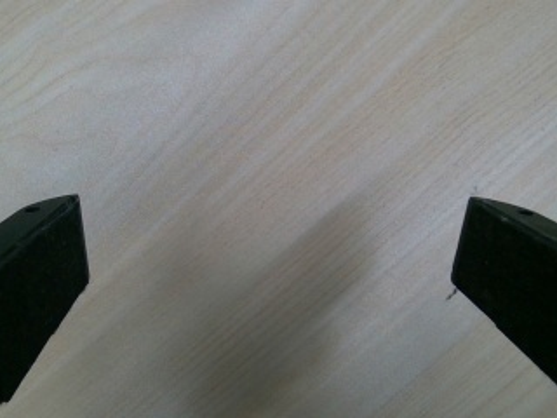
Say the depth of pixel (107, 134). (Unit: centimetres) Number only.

12.3

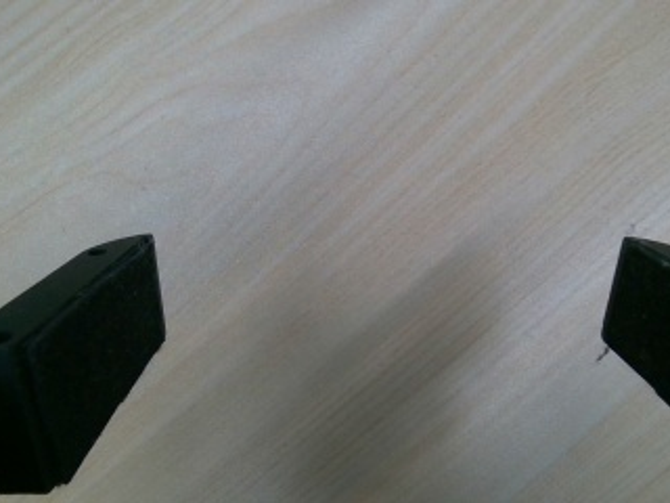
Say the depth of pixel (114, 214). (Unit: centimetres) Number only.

13.6

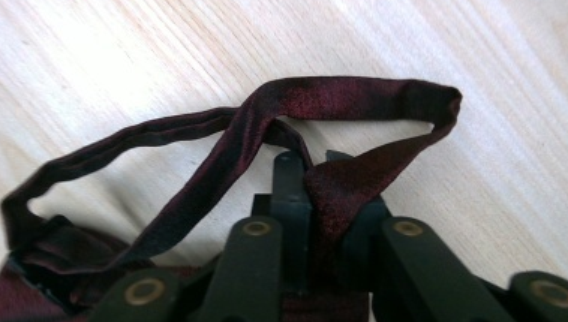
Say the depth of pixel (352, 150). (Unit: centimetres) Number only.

9.5

